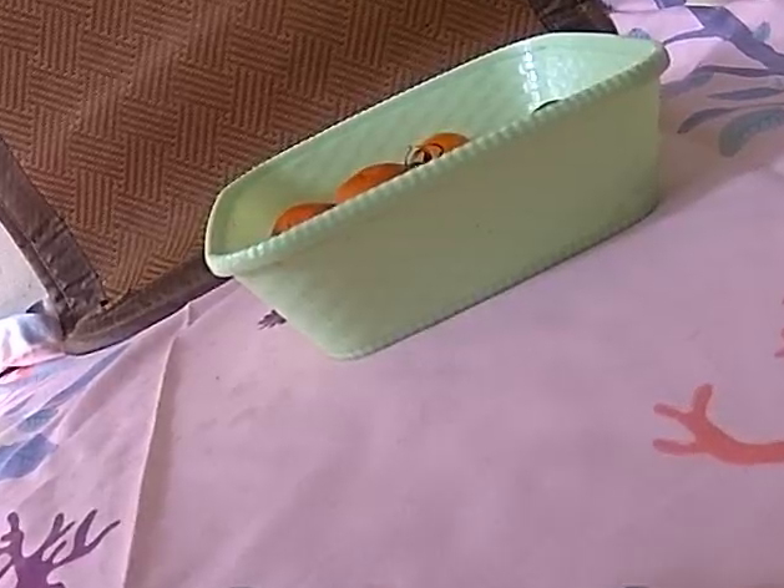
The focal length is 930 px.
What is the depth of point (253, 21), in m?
0.518
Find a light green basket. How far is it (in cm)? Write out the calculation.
Location: (555, 116)
Endpoints: (252, 288), (658, 92)
Span in pixels = √((658 − 252)² + (288 − 92)²) = 451 px
True span ≈ 14.7 cm
Depth = focal length × true span / span in pixels = 930 × 14.7 / 451 = 30.3 cm
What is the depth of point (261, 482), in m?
0.276
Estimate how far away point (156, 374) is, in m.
0.405
